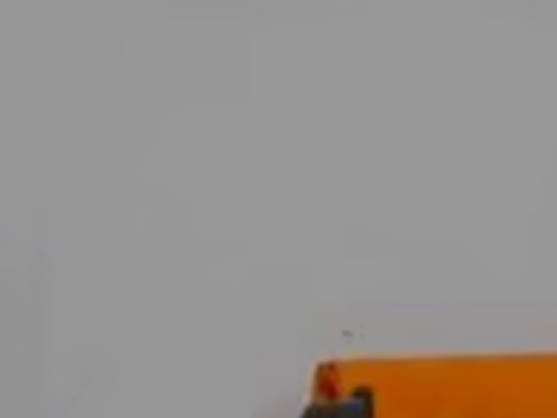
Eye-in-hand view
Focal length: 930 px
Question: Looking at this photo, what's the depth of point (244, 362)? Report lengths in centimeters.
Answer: 31.2 cm

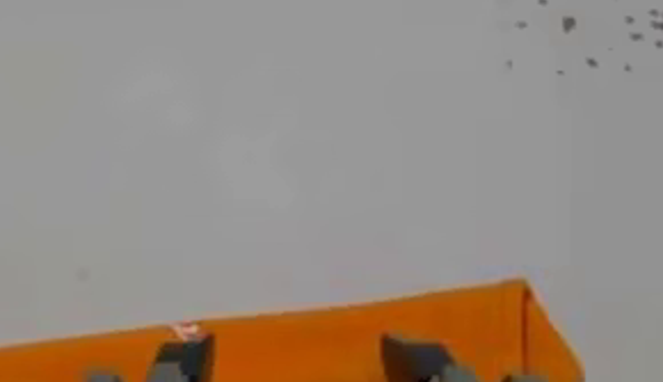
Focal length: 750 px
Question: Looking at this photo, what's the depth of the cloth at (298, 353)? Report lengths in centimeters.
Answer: 34.0 cm

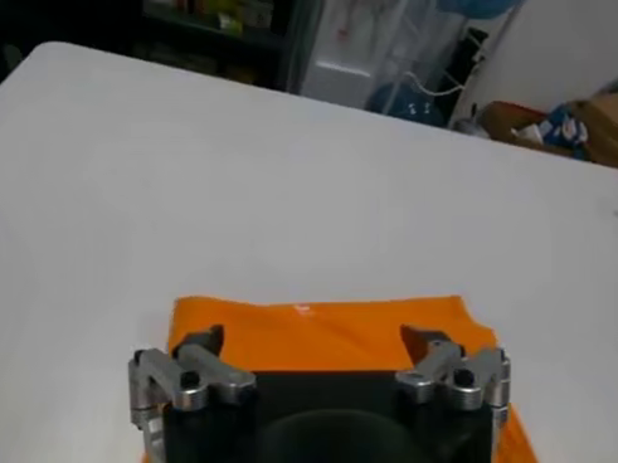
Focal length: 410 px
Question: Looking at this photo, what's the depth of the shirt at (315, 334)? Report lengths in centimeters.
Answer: 32.6 cm

